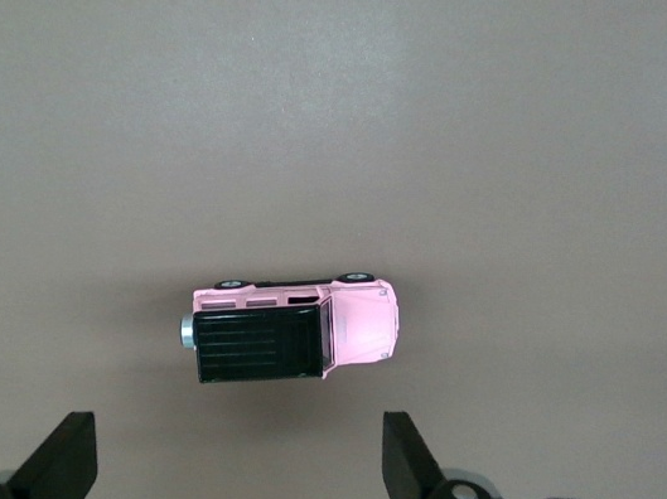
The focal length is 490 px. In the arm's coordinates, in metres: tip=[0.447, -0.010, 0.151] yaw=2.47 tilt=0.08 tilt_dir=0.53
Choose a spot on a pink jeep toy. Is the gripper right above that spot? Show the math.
Pink jeep toy: pixel (305, 326)
Where the gripper would land: (258, 319)
Gap right in the image ≈ 0.026 m
Gap up in the image ≈ -0.005 m
Image right, in the arm's axes = (cos(yaw), sin(yaw)) = (cos(2.47), sin(2.47)) = (-0.783, 0.622)
Image up, in the arm's axes = (-sin(yaw), cos(yaw)) = (-0.622, -0.783)
Move = gap right · image right + gap up · image up = 0.026 · (-0.783, 0.622) + (-0.005) · (-0.622, -0.783) = (-0.017, 0.020) m
New position = tip + move = (0.447, -0.010) + (-0.017, 0.020) = (0.430, 0.010) m
Distance to move = √((-0.017)² + 0.020²) = 0.026 m
Lined up (within 0.02 m)? 0.026 ≥ 0.02, so no
